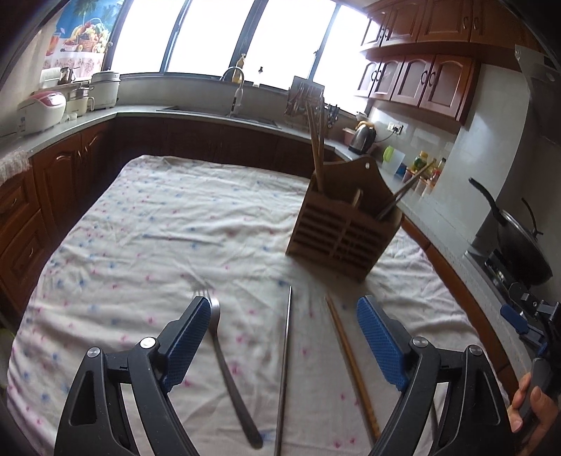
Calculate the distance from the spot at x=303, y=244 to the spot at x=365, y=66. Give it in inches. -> About 83.0 inches, straight-line.
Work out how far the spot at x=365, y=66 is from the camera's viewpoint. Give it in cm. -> Roughly 145.3 centimeters.
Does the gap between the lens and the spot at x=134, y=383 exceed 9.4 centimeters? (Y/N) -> N
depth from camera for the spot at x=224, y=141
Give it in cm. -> Somewhere near 120.3 centimeters.
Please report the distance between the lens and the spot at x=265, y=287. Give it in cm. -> 30.9 centimeters from the camera.
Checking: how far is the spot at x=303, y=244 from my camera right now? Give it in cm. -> Its depth is about 37.0 centimeters.
